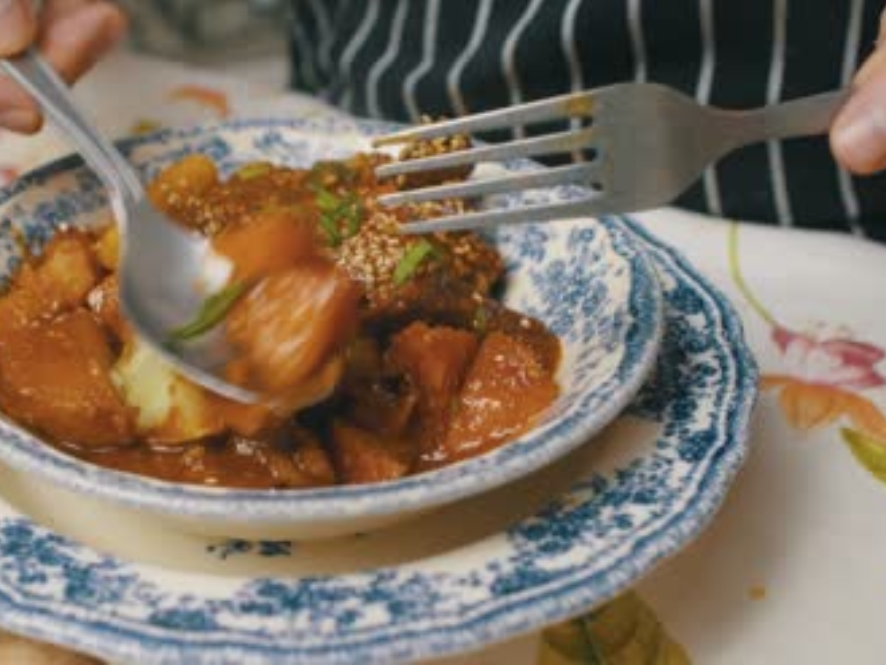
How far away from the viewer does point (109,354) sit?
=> Its depth is about 0.527 m.
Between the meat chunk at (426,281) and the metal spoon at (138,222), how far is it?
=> Estimated: 0.085 m.
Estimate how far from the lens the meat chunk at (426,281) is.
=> 0.546 m or so.
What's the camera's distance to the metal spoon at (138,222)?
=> The metal spoon at (138,222) sits about 0.545 m away.
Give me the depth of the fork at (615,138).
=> Somewhere near 0.494 m.
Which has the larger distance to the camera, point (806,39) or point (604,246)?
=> I think point (806,39).
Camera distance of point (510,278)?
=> The camera is 0.598 m from point (510,278).
